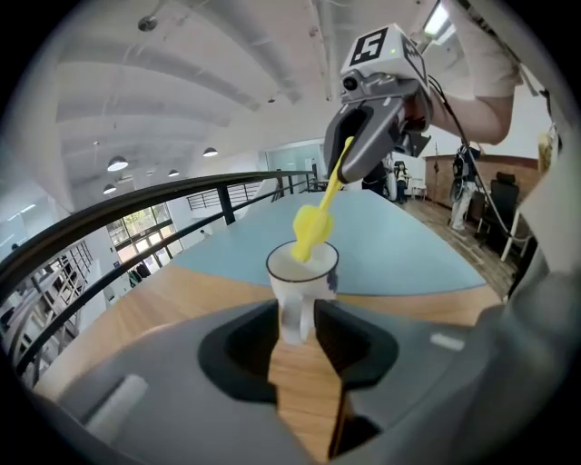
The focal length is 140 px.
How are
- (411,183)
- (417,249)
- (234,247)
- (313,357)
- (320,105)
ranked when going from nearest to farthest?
(313,357) < (417,249) < (234,247) < (320,105) < (411,183)

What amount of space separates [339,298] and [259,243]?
0.290 m

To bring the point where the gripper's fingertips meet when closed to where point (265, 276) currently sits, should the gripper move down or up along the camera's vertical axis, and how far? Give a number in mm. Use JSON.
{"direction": "down", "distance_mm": 38}

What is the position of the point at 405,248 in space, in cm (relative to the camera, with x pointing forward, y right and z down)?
(27.6, 26.5, 4.0)

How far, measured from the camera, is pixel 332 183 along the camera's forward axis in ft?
0.430

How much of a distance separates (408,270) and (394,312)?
0.111 metres

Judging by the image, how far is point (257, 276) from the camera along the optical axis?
269 millimetres

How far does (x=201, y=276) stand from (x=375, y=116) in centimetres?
41.3

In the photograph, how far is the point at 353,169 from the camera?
0.115 metres

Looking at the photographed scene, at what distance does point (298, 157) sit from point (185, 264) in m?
6.272

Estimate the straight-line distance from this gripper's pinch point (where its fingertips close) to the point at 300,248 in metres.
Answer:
0.048

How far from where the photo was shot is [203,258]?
365 millimetres

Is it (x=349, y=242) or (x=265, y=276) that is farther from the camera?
(x=349, y=242)

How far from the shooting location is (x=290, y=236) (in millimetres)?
436

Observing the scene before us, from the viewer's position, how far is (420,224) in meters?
0.368

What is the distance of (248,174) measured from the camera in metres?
1.001

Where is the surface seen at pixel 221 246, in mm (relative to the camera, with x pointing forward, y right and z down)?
(428, -242, 50)

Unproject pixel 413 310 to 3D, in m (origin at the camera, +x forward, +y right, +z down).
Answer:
(0.139, 0.165, 0.109)

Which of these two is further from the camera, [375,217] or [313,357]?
[375,217]

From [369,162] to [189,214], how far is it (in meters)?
9.369

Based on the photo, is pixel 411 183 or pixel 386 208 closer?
pixel 386 208

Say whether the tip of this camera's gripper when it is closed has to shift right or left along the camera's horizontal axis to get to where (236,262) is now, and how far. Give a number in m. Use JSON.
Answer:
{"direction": "left", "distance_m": 0.154}

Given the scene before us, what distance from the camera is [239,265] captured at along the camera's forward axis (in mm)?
313

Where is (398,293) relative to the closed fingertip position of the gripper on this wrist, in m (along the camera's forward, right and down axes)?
(0.064, 0.154, 0.044)

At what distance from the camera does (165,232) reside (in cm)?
611.3

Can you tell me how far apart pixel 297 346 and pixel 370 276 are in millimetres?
169

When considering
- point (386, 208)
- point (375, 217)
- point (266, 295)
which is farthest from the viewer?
point (386, 208)
